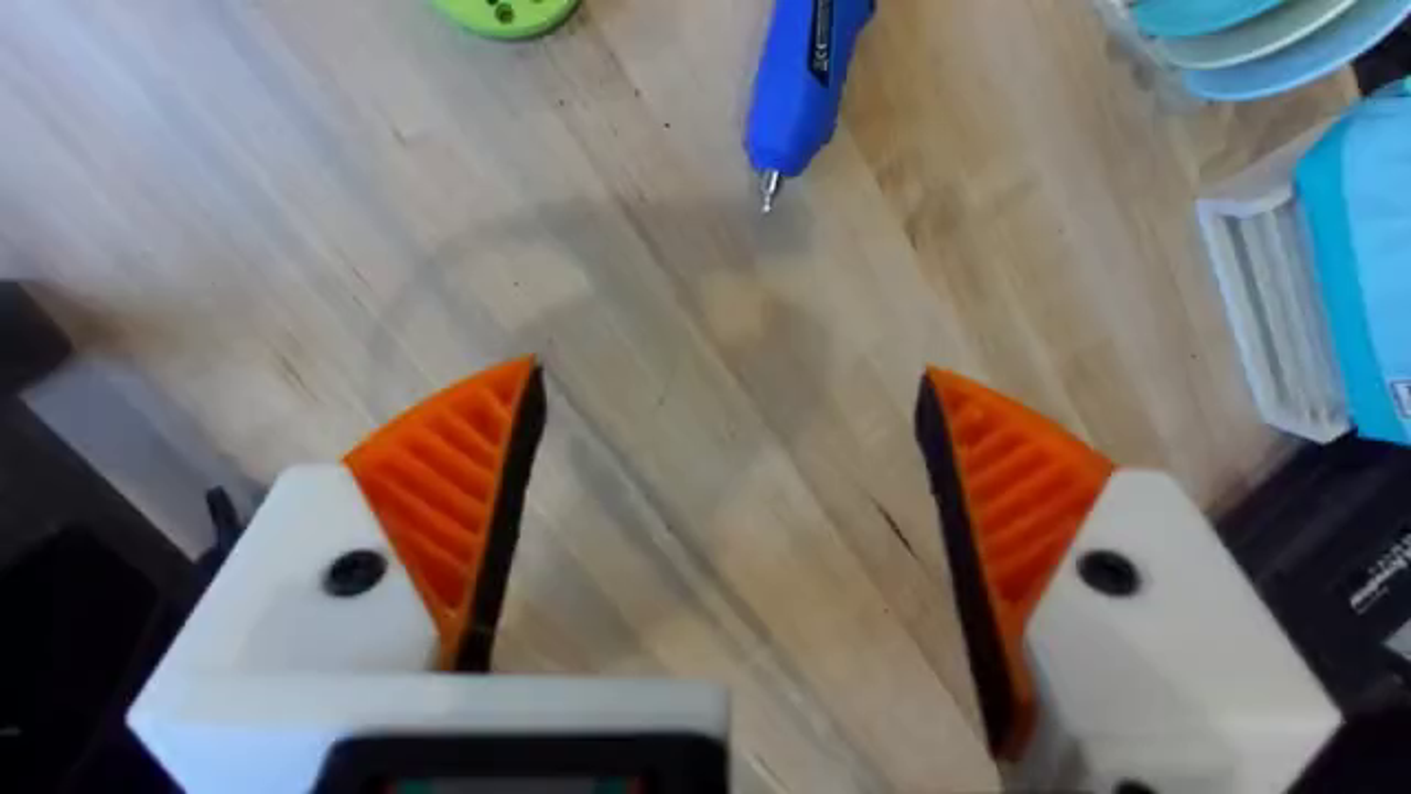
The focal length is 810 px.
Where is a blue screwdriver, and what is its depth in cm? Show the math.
Location: (785, 120)
Opposite edges: (755, 85), (837, 112)
Span in pixels = √((837 - 755)² + (112 - 85)²) = 86 px
Actual span ≈ 4.5 cm
Distance = focal length × actual span / span in pixels = 810 × 4.5 / 86 = 42.4 cm
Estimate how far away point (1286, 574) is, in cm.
55.3
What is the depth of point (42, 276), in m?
0.405
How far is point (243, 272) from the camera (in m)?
0.423
